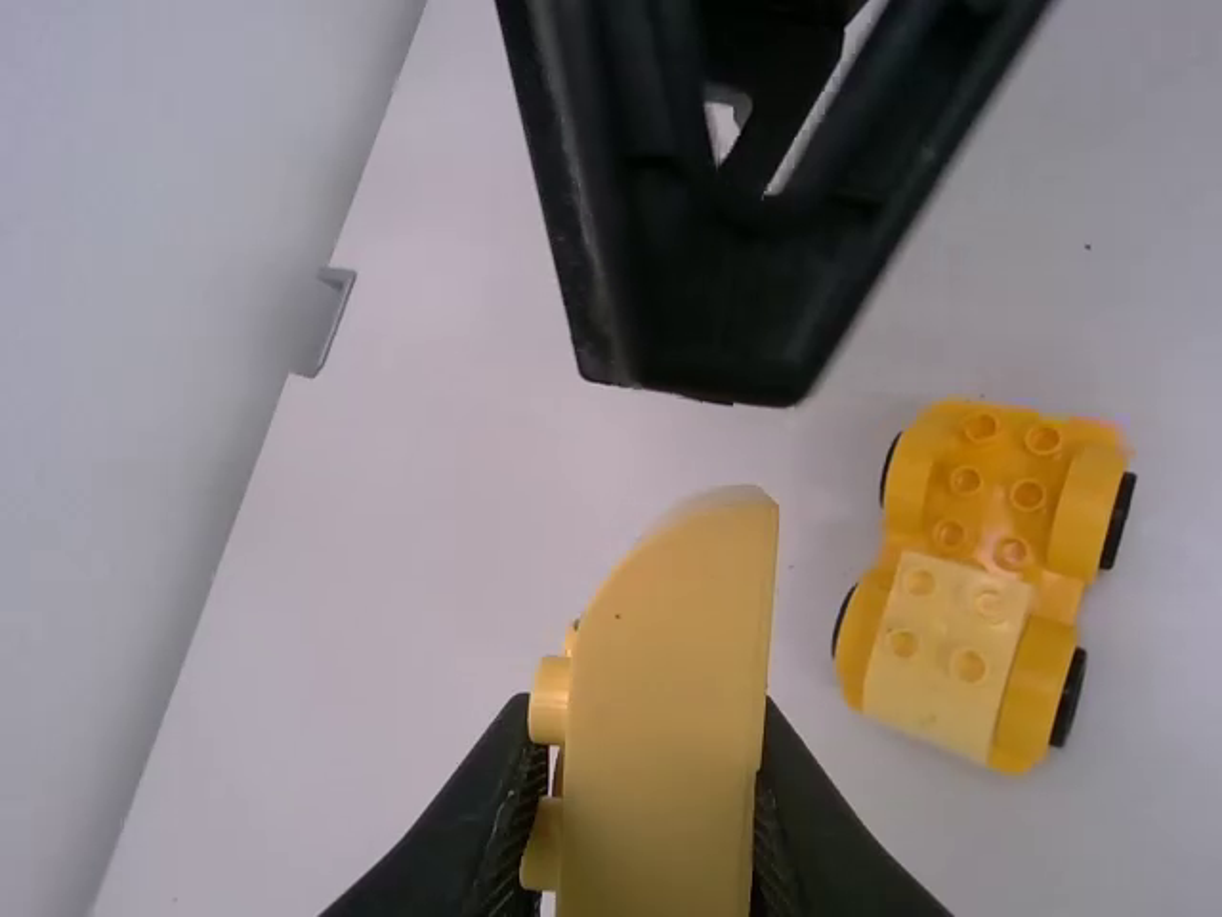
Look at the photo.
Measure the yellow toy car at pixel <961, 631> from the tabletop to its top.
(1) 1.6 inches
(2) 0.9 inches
(1)
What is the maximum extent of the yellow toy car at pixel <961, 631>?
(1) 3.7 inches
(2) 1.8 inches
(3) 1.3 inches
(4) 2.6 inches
(1)
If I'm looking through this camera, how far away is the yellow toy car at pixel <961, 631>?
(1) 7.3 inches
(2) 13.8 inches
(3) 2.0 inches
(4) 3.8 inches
(1)
